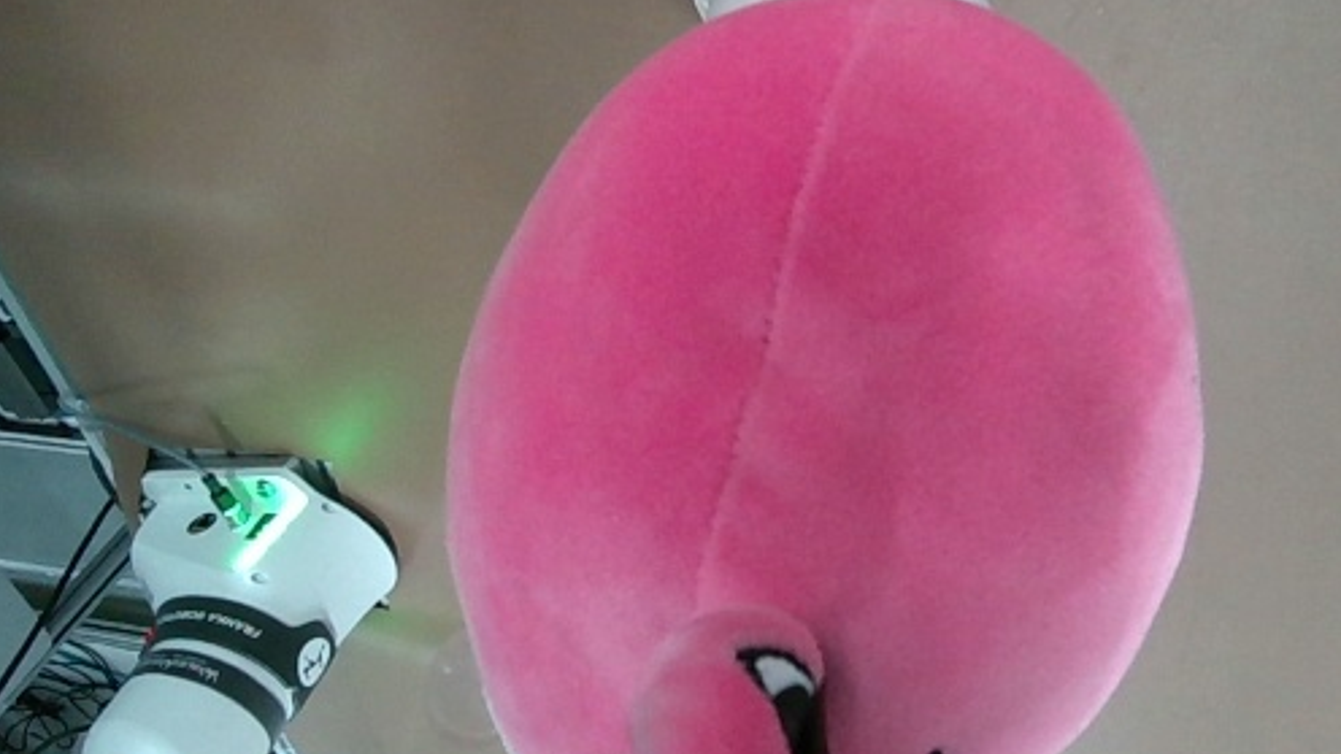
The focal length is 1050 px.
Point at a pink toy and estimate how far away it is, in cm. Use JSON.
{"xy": [825, 390], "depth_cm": 16.6}
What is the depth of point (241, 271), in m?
0.707
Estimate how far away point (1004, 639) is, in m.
0.164
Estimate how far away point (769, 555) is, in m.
0.158
